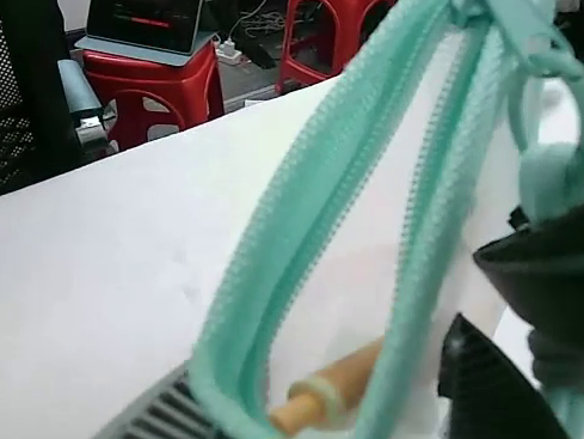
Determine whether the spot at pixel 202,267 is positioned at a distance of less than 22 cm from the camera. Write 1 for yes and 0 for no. 0
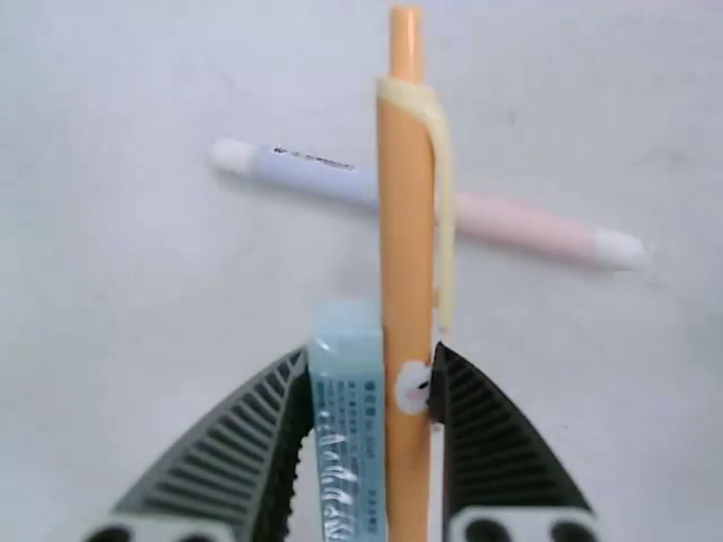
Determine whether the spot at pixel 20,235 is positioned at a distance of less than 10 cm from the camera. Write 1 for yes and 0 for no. 0
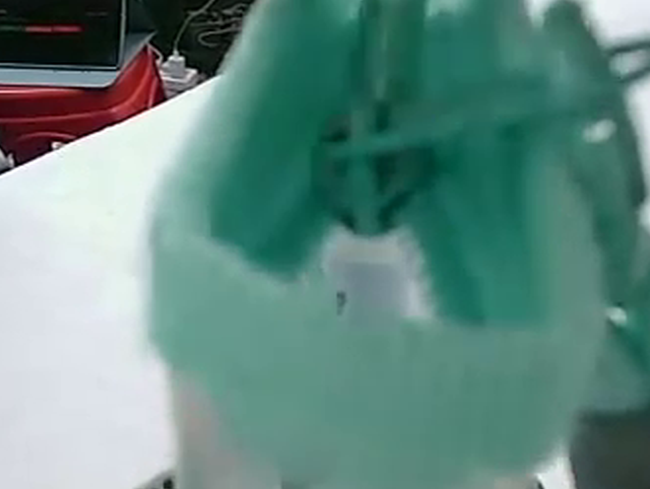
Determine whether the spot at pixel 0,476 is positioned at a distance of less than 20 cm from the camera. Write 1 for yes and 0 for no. 0
